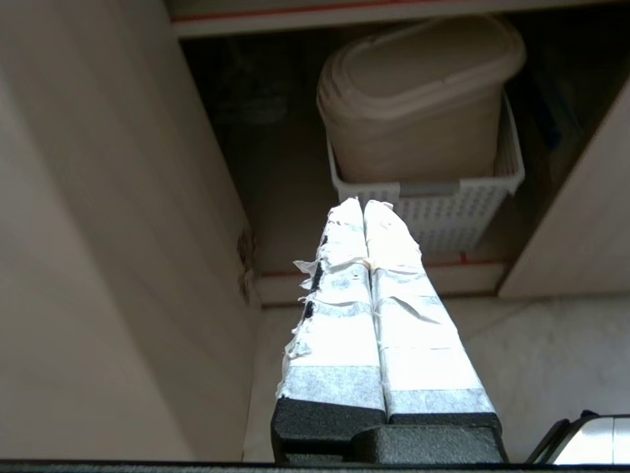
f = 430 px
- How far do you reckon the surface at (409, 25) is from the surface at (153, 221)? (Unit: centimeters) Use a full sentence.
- From the surface at (409, 25) to the surface at (153, 221) it is 38.4 centimeters.
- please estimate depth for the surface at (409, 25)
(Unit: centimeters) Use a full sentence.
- The distance from the camera to the surface at (409, 25) is 52.2 centimeters.
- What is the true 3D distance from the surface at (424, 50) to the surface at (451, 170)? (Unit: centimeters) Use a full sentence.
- The distance separating the surface at (424, 50) and the surface at (451, 170) is roughly 17.1 centimeters.
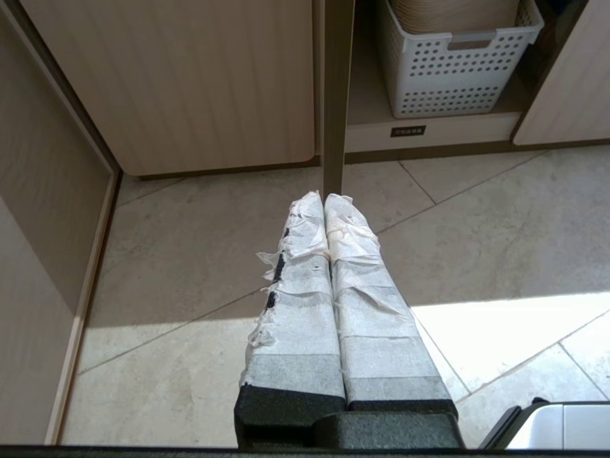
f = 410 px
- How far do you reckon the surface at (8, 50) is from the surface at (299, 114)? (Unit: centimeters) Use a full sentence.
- From the surface at (8, 50) to the surface at (299, 114) it is 48.0 centimeters.
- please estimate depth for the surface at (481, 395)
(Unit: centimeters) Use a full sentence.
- The distance from the camera to the surface at (481, 395) is 67.8 centimeters.
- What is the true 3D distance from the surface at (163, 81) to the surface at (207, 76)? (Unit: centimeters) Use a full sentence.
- The distance separating the surface at (163, 81) and the surface at (207, 76) is roughly 7.6 centimeters.
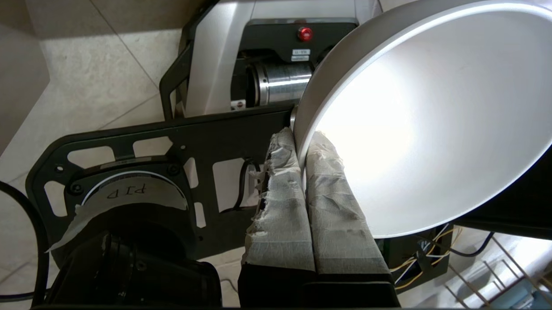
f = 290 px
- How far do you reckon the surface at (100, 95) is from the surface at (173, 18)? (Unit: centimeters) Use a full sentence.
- From the surface at (100, 95) to the surface at (173, 18) it is 27.1 centimeters.
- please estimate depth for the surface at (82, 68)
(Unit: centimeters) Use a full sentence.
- The distance from the camera to the surface at (82, 68) is 69.8 centimeters.
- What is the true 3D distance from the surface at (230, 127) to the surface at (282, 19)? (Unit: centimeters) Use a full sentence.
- The distance separating the surface at (230, 127) and the surface at (282, 19) is roughly 36.4 centimeters.
